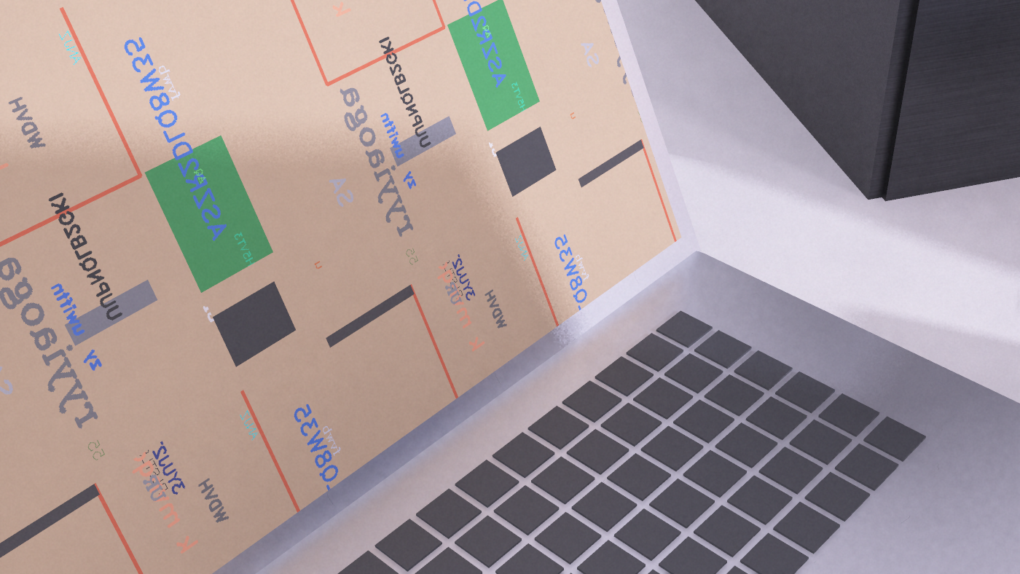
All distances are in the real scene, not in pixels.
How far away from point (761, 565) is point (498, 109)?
0.634 ft

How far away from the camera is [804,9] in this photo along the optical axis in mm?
651

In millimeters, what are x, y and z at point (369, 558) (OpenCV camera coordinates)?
(-47, 90, 439)

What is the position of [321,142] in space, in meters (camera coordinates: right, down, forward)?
(-0.064, -0.049, 0.450)

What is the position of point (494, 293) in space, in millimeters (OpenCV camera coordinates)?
(-6, 2, 500)

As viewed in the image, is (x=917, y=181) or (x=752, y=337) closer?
(x=752, y=337)

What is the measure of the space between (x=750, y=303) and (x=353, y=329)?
17.5cm

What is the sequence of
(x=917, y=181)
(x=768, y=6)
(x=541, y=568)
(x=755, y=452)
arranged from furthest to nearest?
(x=768, y=6) → (x=917, y=181) → (x=755, y=452) → (x=541, y=568)

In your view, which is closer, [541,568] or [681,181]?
[541,568]

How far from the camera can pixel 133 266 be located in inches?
16.05

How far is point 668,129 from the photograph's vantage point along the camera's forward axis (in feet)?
2.223

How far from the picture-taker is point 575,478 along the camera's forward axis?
46.5 cm

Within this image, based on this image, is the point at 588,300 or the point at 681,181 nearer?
the point at 588,300

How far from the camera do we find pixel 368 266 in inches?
18.24

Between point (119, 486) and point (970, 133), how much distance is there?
1.350ft

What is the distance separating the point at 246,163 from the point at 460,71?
96mm

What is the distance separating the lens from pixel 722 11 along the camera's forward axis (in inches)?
29.78

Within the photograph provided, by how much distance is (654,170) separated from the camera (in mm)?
555

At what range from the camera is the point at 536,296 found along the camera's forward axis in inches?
20.22

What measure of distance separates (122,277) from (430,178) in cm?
12.3

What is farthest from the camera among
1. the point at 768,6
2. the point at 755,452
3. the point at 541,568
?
the point at 768,6

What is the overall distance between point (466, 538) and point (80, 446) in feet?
0.425

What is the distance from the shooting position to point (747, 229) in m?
0.605
